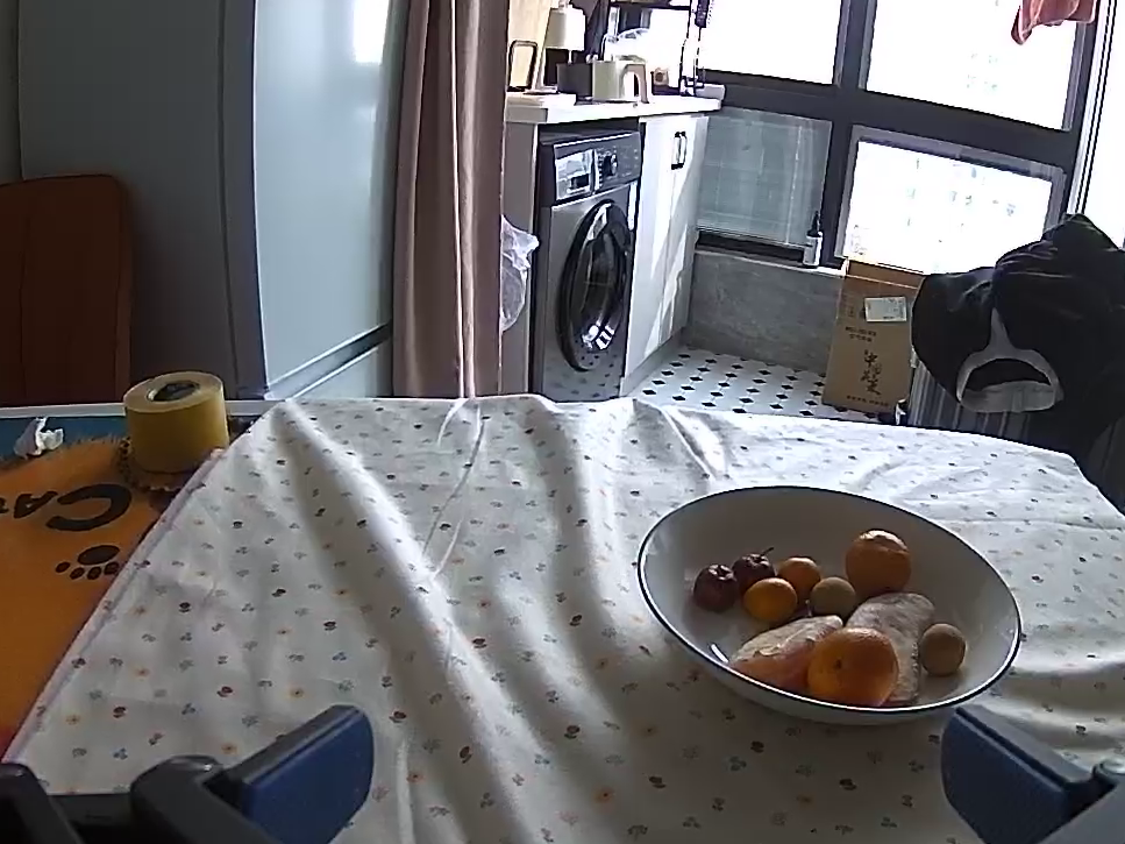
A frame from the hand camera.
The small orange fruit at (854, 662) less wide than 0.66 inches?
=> no
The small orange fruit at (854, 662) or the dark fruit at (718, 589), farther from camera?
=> It would be the dark fruit.
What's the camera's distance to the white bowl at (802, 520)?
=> About 21 inches from the camera.
